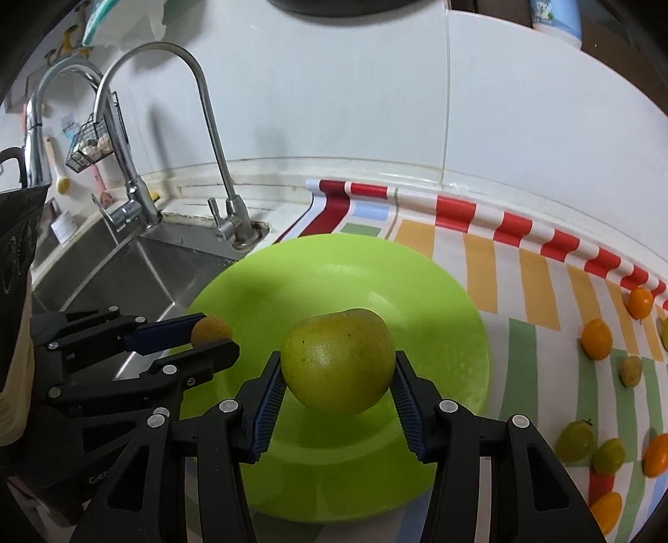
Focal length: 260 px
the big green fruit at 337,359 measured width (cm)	4.5
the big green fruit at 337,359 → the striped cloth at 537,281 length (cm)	23.0
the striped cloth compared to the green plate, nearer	green plate
